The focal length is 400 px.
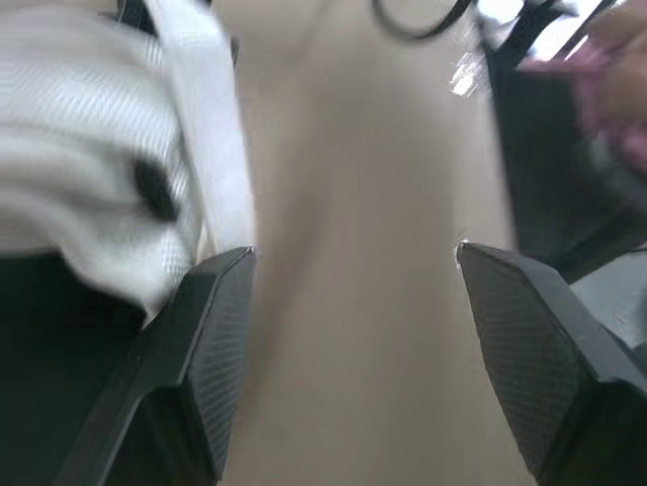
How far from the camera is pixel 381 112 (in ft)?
0.738

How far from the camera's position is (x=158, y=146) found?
7.9 centimetres

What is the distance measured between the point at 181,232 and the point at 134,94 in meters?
0.029

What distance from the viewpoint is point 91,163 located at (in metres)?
0.073

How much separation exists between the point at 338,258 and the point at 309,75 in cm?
12.0

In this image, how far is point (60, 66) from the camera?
0.250ft

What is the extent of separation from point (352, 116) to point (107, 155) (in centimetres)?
15.9

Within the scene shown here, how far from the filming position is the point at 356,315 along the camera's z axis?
14.5 centimetres

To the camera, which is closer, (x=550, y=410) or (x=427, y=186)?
(x=550, y=410)

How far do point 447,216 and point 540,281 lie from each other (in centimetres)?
12.7

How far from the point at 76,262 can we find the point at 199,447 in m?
0.042

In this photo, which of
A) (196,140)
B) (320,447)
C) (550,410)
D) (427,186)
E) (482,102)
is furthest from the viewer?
(482,102)

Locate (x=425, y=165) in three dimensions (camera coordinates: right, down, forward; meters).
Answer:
(0.053, -0.040, 0.211)

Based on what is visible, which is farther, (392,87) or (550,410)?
(392,87)

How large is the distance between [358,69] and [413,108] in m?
0.042

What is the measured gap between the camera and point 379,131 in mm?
214

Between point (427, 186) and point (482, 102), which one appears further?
point (482, 102)

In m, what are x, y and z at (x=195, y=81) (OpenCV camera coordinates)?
(-0.028, -0.034, 0.085)

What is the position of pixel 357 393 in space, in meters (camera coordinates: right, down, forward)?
(0.010, 0.049, 0.128)

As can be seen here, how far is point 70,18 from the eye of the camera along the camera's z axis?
0.294ft

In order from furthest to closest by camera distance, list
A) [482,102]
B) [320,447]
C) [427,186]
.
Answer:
[482,102], [427,186], [320,447]

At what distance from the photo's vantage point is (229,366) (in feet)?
0.249

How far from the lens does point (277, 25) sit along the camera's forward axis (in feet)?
0.788
